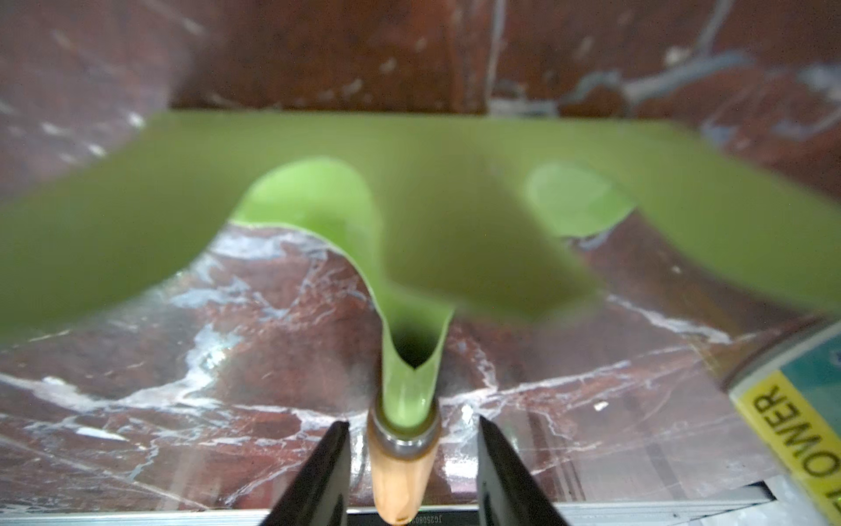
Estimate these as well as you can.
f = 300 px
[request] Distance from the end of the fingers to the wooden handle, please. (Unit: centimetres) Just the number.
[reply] 1.2
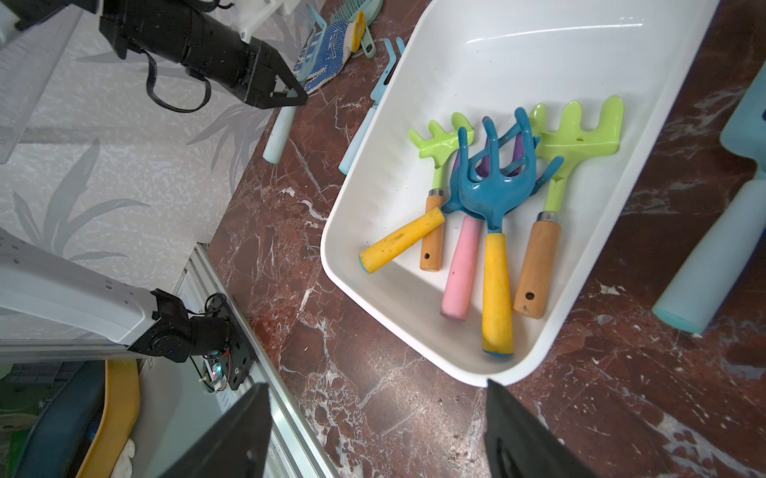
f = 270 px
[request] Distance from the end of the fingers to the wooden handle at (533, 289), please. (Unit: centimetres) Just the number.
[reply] 18.9
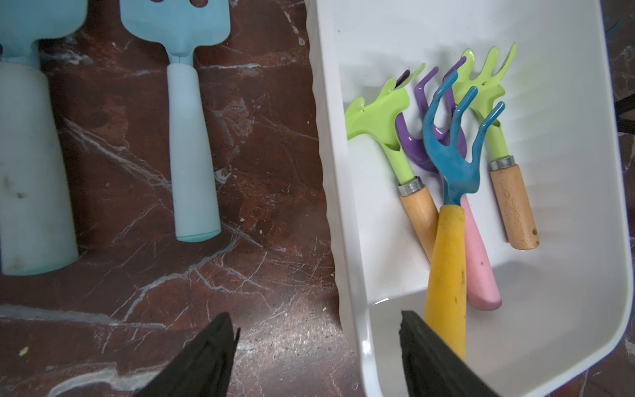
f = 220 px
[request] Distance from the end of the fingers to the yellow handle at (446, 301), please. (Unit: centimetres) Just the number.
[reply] 10.2
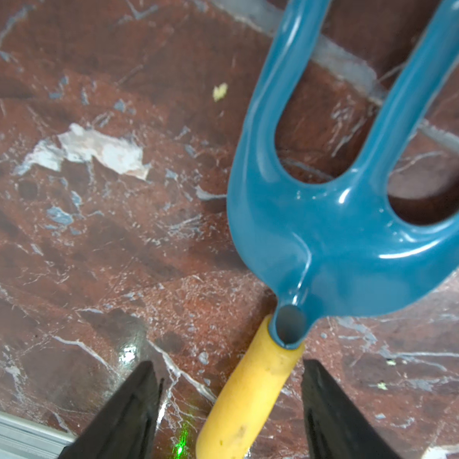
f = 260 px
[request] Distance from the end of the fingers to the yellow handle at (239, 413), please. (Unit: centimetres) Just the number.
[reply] 2.5
